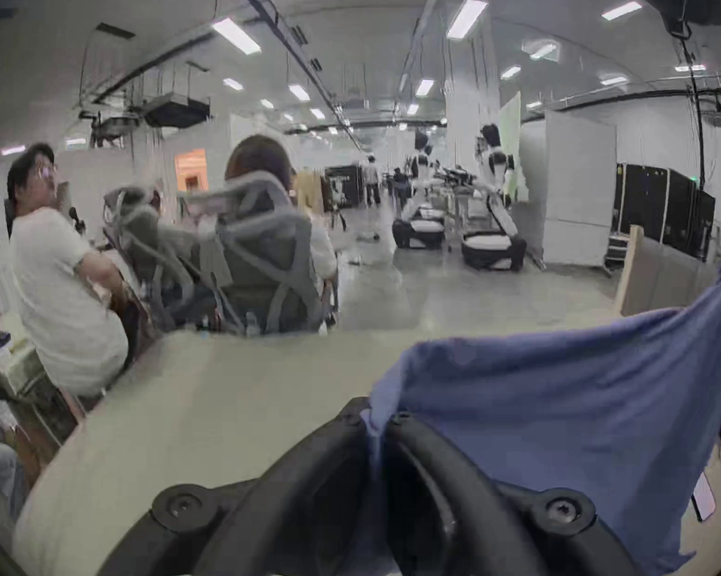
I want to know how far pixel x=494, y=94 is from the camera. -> Approximately 4.07 m.
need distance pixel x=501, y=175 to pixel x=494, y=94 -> Approximately 3.70 m.
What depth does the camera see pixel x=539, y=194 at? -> Approximately 2.44 m.
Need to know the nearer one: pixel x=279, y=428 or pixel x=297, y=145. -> Pixel x=279, y=428.
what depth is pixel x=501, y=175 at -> Approximately 2.22 m.
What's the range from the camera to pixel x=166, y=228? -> Approximately 0.65 m.
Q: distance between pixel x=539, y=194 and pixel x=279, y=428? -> Approximately 3.23 m.
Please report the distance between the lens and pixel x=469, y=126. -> Approximately 4.44 m.
